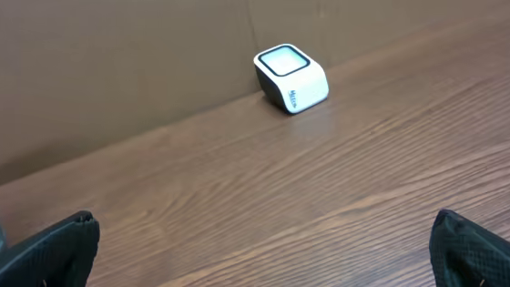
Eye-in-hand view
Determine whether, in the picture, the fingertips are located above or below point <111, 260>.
above
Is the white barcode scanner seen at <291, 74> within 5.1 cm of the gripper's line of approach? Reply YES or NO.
NO
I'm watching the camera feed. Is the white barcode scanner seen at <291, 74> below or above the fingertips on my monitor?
above
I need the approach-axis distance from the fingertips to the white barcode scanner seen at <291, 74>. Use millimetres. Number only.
416
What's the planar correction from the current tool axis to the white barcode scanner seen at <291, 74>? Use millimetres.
right by 61, down by 73
